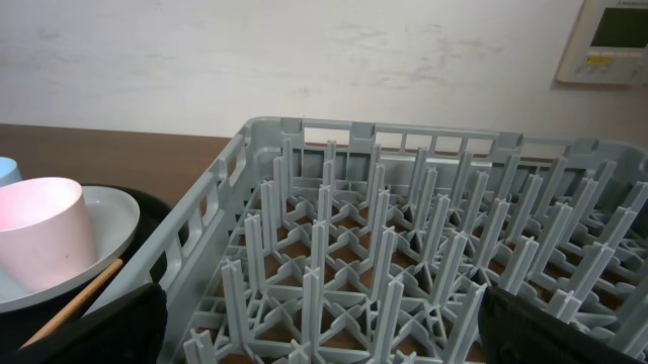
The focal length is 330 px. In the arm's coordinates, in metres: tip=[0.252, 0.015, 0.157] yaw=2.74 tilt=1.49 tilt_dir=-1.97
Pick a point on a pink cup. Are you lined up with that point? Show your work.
Pink cup: at (36, 243)
Going straight down, the gripper lands: below the picture
Gap right in the picture ≈ -0.232 m
Gap up in the picture ≈ 0.139 m
Picture right, in the arm's axes = (cos(yaw), sin(yaw)) = (cos(2.74), sin(2.74)) = (-0.920, 0.391)
Picture up, in the arm's axes = (-sin(yaw), cos(yaw)) = (-0.391, -0.920)
Move = gap right × picture right + gap up × picture up = -0.232 × (-0.920, 0.391) + 0.139 × (-0.391, -0.920) = (0.159, -0.219) m
Target = tip + move = (0.252, 0.015) + (0.159, -0.219) = (0.411, -0.204) m
Distance to move = √(0.159² + (-0.219)²) = 0.271 m
Lined up (within 0.02 m)? 0.271 ≥ 0.02, so no
